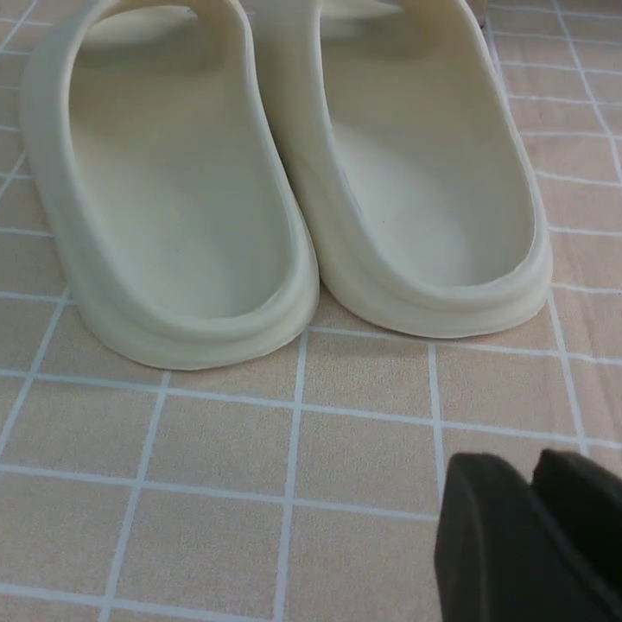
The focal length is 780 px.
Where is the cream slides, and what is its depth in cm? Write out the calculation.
Position in the image: (276, 175)
Endpoints: (42, 197), (517, 138)
Apparent size = √((517 − 42)² + (197 − 138)²) = 479 px
Real size ≈ 19.9 cm
Distance from the camera = focal length × real size ÷ apparent size = 780 × 19.9 ÷ 479 = 32.4 cm
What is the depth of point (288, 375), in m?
0.288
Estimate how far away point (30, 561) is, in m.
0.234
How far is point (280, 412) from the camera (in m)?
0.275
